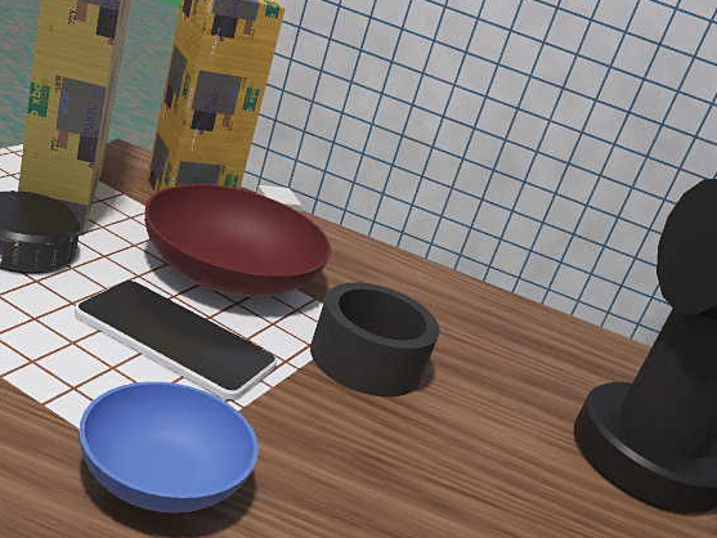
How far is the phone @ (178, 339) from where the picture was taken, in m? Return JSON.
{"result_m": 0.69}
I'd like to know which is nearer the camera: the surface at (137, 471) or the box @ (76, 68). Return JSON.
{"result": "surface at (137, 471)"}
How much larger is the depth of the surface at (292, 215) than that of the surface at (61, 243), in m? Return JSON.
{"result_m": 0.15}
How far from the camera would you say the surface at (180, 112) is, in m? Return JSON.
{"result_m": 0.86}
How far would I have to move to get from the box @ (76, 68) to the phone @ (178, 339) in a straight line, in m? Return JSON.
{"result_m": 0.24}
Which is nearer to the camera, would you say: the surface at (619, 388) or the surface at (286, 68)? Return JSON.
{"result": "surface at (619, 388)"}
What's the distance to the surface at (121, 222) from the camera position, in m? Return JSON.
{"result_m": 0.85}
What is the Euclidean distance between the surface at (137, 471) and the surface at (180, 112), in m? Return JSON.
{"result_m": 0.41}
